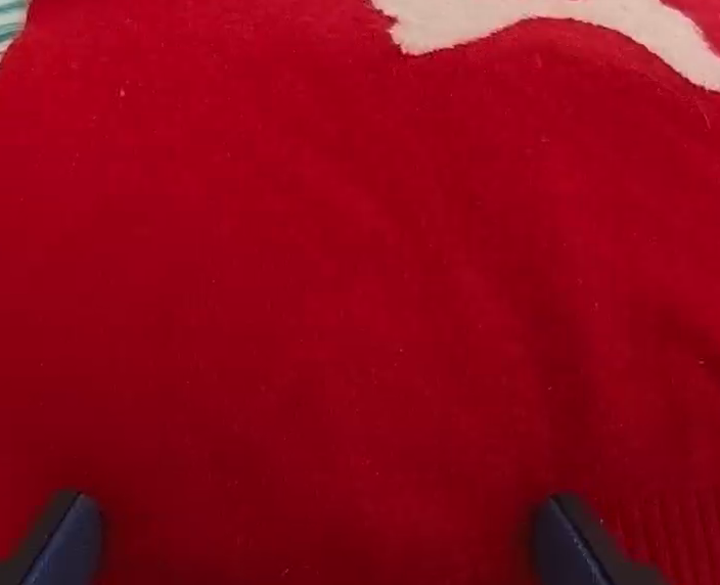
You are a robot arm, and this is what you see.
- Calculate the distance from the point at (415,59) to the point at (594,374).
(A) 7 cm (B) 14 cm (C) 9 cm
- (C)
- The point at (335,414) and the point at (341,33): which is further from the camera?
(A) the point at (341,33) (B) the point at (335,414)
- (A)
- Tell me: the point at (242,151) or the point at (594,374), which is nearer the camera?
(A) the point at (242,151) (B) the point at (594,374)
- (B)
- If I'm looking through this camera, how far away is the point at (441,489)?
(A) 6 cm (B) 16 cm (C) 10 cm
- (C)
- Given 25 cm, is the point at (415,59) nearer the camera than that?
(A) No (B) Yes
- (B)
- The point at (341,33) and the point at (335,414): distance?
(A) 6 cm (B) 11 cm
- (B)
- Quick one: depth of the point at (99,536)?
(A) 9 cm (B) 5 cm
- (A)
